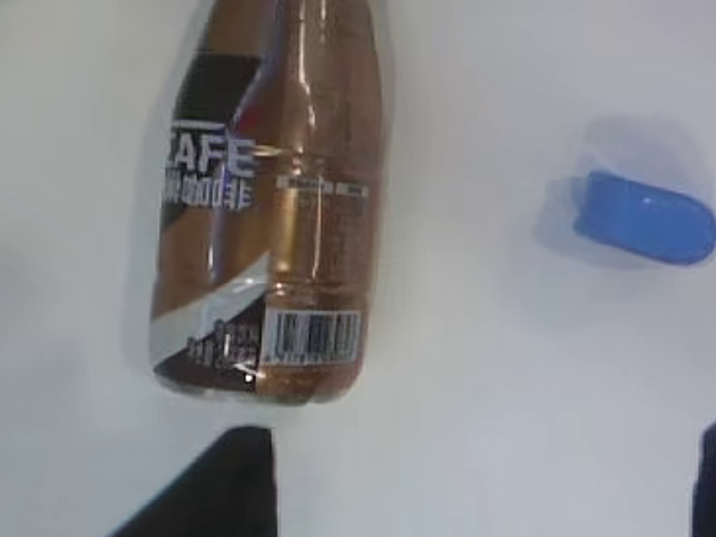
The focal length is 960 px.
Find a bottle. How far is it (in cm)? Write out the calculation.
Location: (278, 132)
Endpoints: (182, 89), (380, 106)
Span in pixels = sqrt((380 - 182)**2 + (106 - 89)**2) = 199 px
True span ~ 5.1 cm
Depth = focal length * true span / span in pixels = 960 * 5.1 / 199 = 24.6 cm
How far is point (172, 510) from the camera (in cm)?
9.5
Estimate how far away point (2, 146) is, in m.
0.304
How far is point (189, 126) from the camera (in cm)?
24.6
